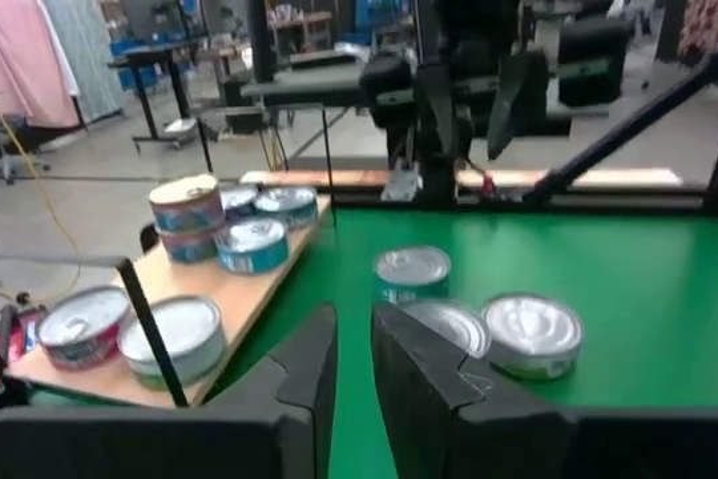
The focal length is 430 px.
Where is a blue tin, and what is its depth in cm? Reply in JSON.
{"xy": [253, 252], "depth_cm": 46.8}
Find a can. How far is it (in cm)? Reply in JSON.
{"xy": [533, 325], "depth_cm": 37.7}
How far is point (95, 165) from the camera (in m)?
4.182
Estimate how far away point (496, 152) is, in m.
0.292
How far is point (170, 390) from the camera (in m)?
0.304
